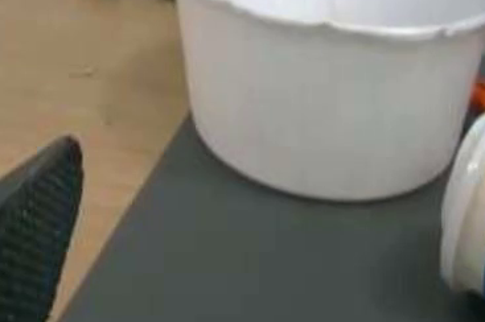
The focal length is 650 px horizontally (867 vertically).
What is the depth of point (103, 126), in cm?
44.3
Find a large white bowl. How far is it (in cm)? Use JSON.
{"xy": [337, 31], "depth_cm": 33.0}
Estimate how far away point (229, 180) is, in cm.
39.3
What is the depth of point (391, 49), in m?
0.338
